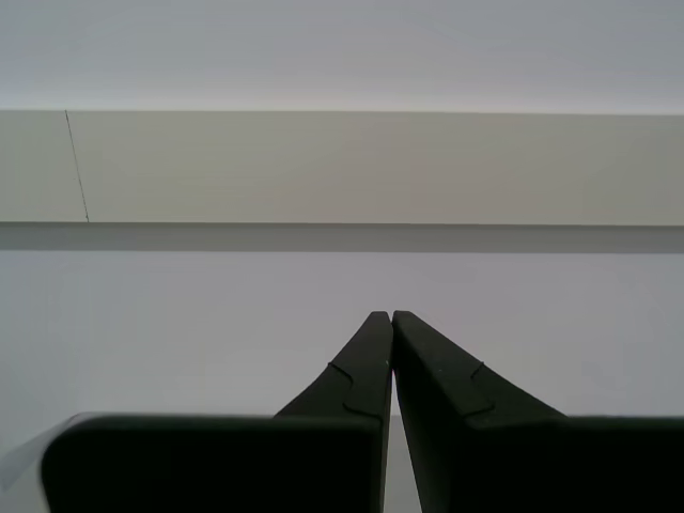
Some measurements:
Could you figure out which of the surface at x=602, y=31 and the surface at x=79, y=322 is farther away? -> the surface at x=79, y=322
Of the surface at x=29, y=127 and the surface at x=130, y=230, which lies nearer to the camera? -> the surface at x=29, y=127
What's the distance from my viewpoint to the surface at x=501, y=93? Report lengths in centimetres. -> 42.5 cm
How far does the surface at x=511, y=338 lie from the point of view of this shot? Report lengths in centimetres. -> 52.1 cm
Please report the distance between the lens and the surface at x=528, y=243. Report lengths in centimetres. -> 49.1 cm
